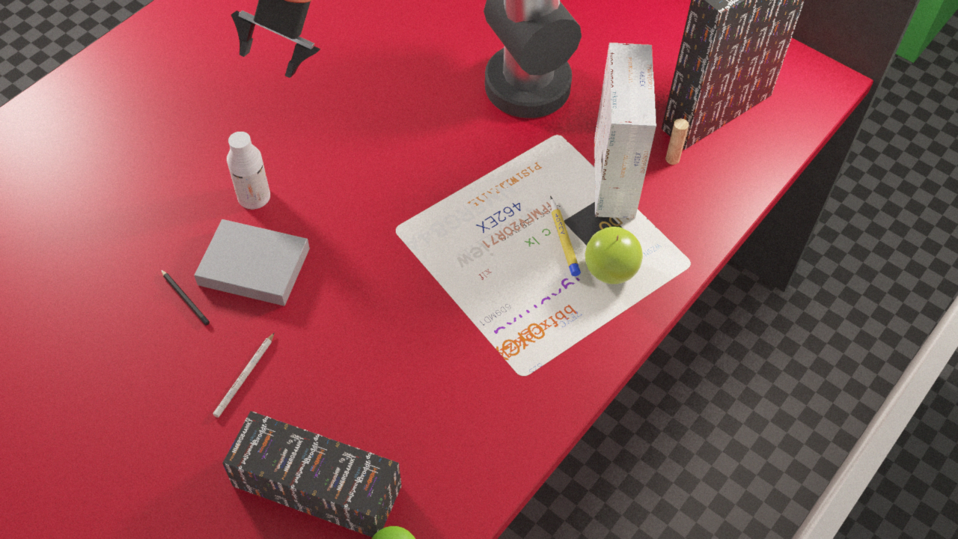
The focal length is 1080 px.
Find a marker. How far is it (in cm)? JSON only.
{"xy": [564, 239], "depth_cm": 156.0}
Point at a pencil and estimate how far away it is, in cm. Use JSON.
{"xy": [185, 299], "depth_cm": 150.3}
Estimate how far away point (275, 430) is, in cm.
132.3
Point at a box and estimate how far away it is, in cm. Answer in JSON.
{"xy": [313, 474], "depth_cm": 129.2}
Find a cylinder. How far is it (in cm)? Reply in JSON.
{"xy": [676, 141], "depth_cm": 161.6}
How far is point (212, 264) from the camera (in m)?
1.51
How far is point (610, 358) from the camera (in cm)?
146.8
